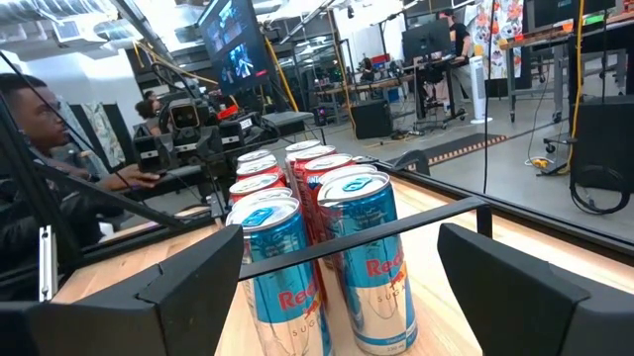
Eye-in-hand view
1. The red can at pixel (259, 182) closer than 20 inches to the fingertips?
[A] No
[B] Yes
[B]
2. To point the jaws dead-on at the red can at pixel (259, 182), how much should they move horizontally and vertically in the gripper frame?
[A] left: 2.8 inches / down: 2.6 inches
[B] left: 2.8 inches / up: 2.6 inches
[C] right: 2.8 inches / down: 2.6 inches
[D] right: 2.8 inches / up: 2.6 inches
[A]
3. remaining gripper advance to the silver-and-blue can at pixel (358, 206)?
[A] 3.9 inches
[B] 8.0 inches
[A]
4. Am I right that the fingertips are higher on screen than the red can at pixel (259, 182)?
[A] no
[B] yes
[A]
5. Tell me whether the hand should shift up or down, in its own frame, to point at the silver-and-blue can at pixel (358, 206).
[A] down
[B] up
[A]
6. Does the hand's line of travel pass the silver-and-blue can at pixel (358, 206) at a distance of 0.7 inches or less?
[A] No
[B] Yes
[A]
